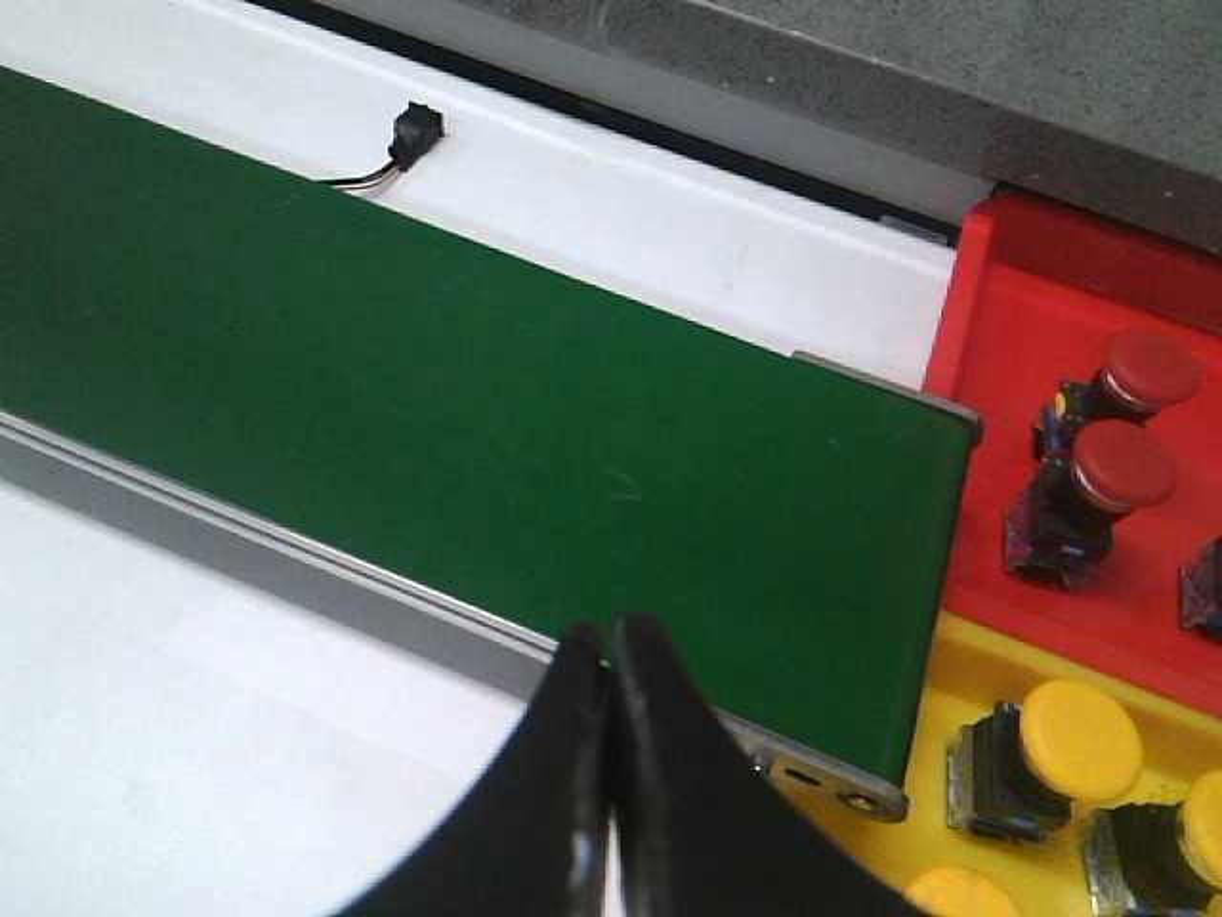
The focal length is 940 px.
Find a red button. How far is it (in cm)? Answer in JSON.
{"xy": [1121, 463], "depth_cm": 35.5}
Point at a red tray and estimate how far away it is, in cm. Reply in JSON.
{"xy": [1051, 277], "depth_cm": 50.5}
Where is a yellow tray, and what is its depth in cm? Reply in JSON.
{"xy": [982, 667], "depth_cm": 36.7}
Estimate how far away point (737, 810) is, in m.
0.07
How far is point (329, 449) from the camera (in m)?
0.34
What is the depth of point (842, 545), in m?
0.34
